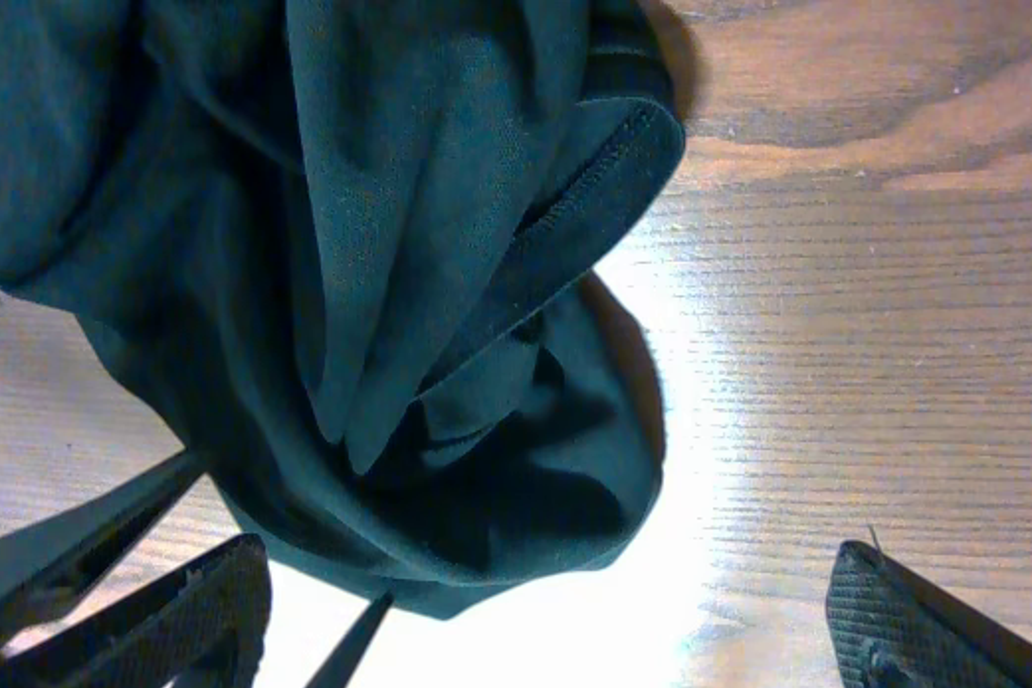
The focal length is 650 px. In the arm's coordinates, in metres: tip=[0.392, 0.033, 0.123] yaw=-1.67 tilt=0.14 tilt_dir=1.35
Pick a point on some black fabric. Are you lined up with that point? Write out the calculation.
Black fabric: at (309, 141)
Where the gripper would land: (607, 298)
Error right in the picture ≈ -0.066 m
Error up in the picture ≈ 0.056 m
Picture right, in the arm's axes = (cos(yaw), sin(yaw)) = (cos(-1.67), sin(-1.67)) = (-0.099, -0.995)
Picture up, in the arm's axes = (-sin(yaw), cos(yaw)) = (0.995, -0.099)
Move = error right × picture right + error up × picture up = -0.066 × (-0.099, -0.995) + 0.056 × (0.995, -0.099) = (0.062, 0.060) m
Goal = tip + move = (0.392, 0.033) + (0.062, 0.060) = (0.454, 0.093) m
Distance to move = √(0.062² + 0.060²) = 0.086 m
Lined up (within 0.02 m)? 0.086 ≥ 0.02, so no
